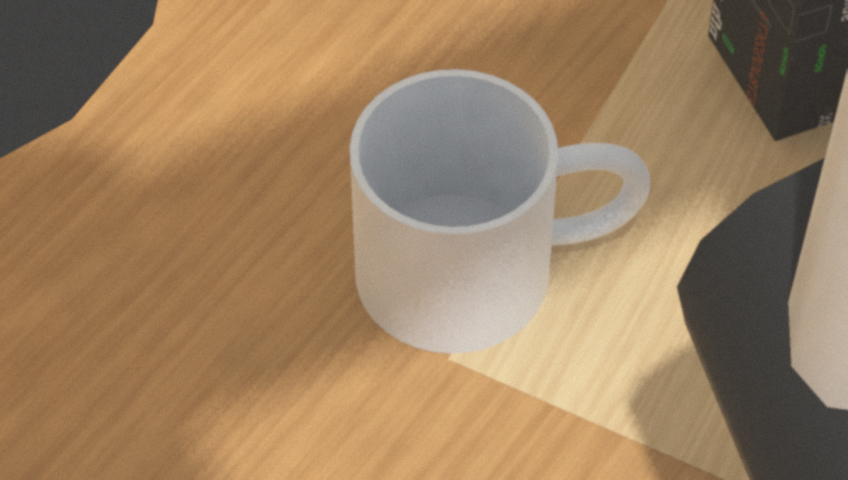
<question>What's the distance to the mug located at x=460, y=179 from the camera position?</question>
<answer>91.1 centimetres, roughly.</answer>
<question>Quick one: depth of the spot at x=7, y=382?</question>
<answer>It's 87.4 centimetres away.</answer>
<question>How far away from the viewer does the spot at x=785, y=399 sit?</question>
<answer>It's roughly 61.6 centimetres from the lens.</answer>
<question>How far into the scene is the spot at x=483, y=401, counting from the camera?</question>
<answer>The spot at x=483, y=401 sits about 86.9 centimetres away.</answer>
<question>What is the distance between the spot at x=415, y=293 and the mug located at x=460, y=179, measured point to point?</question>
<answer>Roughly 7.4 centimetres.</answer>
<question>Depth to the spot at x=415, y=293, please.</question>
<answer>Roughly 85.3 centimetres.</answer>
